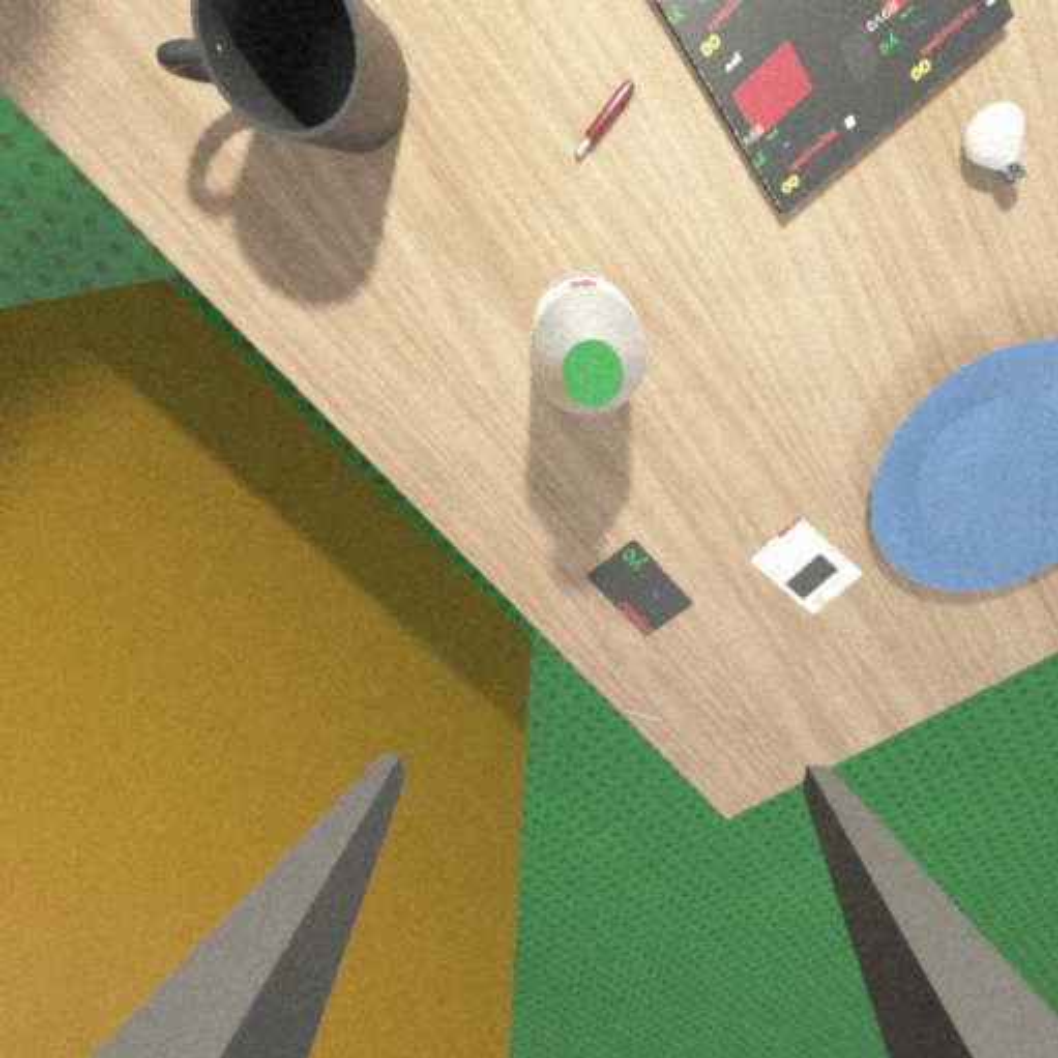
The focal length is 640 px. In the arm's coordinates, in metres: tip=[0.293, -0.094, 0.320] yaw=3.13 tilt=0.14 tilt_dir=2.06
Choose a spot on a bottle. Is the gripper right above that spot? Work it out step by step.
Bottle: pixel (591, 357)
Where the gripper would land: (571, 389)
Error right in the picture ~ 0.010 m
Error up in the picture ~ 0.015 m
Picture right, in the arm's axes = (cos(yaw), sin(yaw)) = (cos(3.13), sin(3.13)) = (-1.000, 0.012)
Picture up, in the arm's axes = (-sin(yaw), cos(yaw)) = (-0.012, -1.000)
Move = error right * picture right + error up * picture up = 0.010 * (-1.000, 0.012) + 0.015 * (-0.012, -1.000) = (-0.010, -0.015) m
New position = tip + move = (0.293, -0.094) + (-0.010, -0.015) = (0.283, -0.109) m
Length of the move = sqrt((-0.010)**2 + (-0.015)**2) = 0.018 m
Lined up (within 0.02 m)? 0.018 < 0.02, so yes
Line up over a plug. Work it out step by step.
Plug: pixel (605, 116)
Where the gripper would land: (571, 389)
Error right in the picture ~ 0.025 m
Error up in the picture ~ 0.123 m
Picture right, in the arm's axes = (cos(yaw), sin(yaw)) = (cos(3.13), sin(3.13)) = (-1.000, 0.012)
Picture up, in the arm's axes = (-sin(yaw), cos(yaw)) = (-0.012, -1.000)
Move = error right * picture right + error up * picture up = 0.025 * (-1.000, 0.012) + 0.123 * (-0.012, -1.000) = (-0.026, -0.123) m
New position = tip + move = (0.293, -0.094) + (-0.026, -0.123) = (0.267, -0.217) m
Length of the move = sqrt((-0.026)**2 + (-0.123)**2) = 0.126 m
Lined up already (within 0.02 m)? 0.126 >= 0.02, so no
